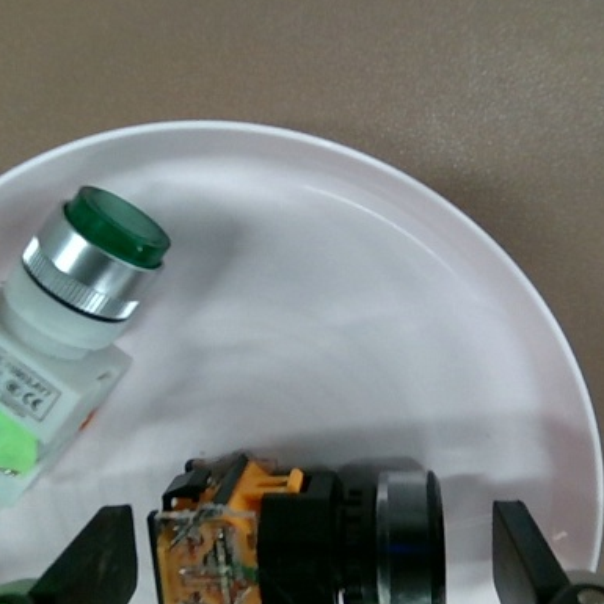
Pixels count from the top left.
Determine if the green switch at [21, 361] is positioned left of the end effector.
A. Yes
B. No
A.
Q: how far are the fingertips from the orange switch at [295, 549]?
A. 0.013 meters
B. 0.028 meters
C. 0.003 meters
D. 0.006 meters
B.
